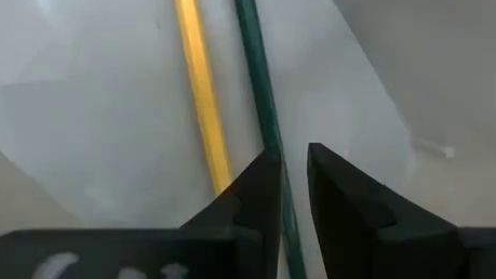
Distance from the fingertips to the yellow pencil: 3.5 cm.
